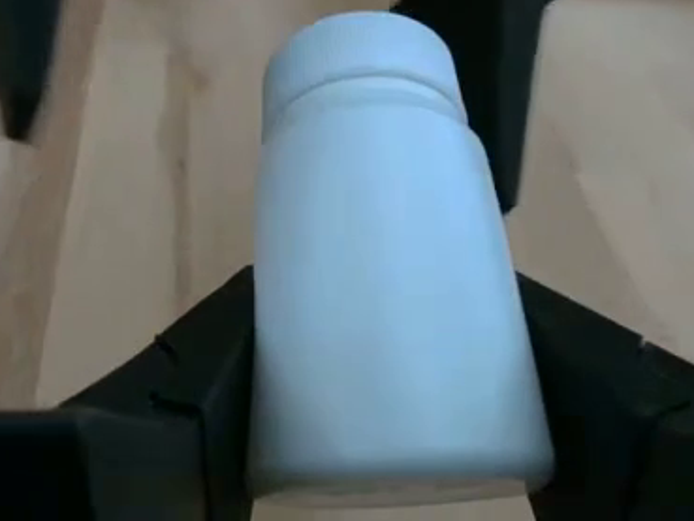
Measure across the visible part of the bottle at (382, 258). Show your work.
True size ≈ 3.6 cm
Opposite edges: (256, 258), (510, 258)
Size in the image = 510 - 256 = 254 px
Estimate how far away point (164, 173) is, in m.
0.25
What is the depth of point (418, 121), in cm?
9.3
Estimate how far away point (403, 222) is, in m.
0.08
